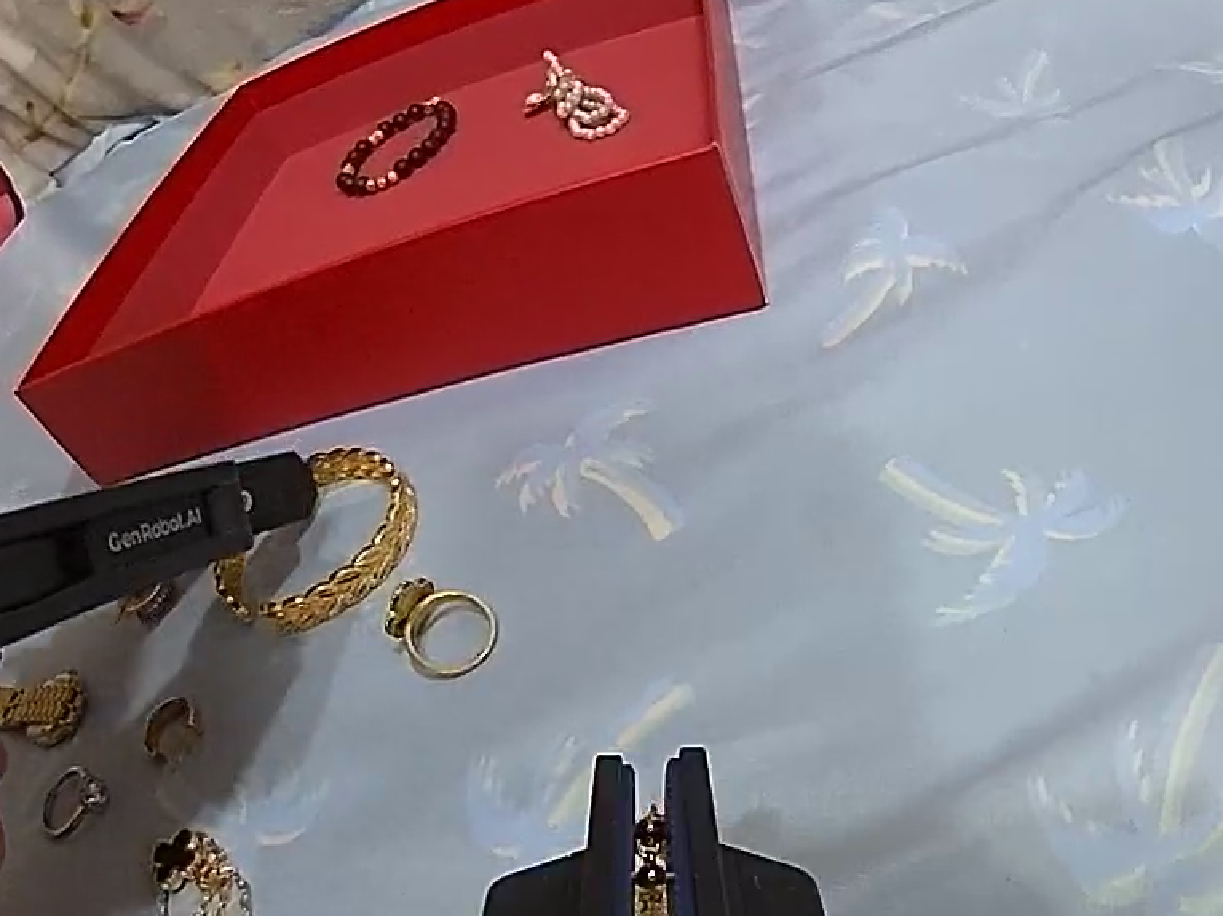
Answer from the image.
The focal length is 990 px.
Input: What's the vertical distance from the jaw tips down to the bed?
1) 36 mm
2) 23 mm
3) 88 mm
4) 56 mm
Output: 1) 36 mm
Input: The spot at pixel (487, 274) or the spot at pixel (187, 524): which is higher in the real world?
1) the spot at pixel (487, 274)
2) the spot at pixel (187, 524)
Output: 2) the spot at pixel (187, 524)
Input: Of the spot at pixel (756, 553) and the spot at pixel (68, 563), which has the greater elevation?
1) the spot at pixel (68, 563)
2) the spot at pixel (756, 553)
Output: 1) the spot at pixel (68, 563)
